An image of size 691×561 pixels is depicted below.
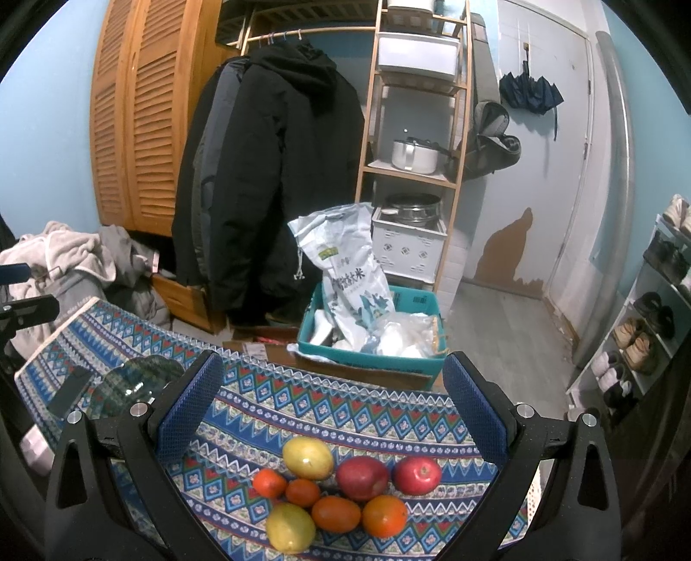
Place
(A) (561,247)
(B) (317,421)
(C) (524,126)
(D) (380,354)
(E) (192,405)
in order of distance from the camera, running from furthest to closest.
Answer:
(A) (561,247) > (C) (524,126) > (D) (380,354) > (B) (317,421) > (E) (192,405)

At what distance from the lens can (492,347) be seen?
1074 millimetres

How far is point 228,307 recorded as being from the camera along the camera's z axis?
70.7cm

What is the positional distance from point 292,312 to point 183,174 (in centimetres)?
62.7

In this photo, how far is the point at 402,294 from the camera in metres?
0.77

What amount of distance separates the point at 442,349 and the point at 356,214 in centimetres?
38.9

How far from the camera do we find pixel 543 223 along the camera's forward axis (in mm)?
1240

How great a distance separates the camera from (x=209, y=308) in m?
0.96

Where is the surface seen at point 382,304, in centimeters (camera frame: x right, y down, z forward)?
(12.7, 6.5, 69.5)

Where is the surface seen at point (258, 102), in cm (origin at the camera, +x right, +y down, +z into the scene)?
(-18.3, -42.8, 52.3)

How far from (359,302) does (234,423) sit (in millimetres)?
389

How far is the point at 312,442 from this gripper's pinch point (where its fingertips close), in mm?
276

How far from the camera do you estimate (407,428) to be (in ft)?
1.29

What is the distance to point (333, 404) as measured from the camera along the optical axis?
42.4 cm

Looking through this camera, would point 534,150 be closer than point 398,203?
No

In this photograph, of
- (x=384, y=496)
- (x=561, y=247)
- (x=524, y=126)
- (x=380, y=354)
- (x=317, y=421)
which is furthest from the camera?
(x=561, y=247)

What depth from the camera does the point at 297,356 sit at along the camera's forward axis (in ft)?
2.00

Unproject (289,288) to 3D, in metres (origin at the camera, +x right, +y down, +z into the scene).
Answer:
(-0.125, 0.027, 0.736)

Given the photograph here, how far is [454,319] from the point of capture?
1248mm

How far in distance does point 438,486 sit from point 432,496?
0.070 ft

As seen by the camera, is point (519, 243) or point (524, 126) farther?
point (519, 243)

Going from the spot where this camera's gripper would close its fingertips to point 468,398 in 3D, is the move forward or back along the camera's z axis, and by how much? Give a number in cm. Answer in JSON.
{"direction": "back", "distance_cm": 4.7}

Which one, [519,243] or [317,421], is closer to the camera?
[317,421]

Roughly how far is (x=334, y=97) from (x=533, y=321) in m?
1.54

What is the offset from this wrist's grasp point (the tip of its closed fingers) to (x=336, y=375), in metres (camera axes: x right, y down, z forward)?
(0.004, 0.191, 0.472)

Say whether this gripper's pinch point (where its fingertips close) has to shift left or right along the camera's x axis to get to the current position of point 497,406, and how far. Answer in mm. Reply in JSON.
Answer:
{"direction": "right", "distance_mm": 51}

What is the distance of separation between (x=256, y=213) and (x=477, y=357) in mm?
1039
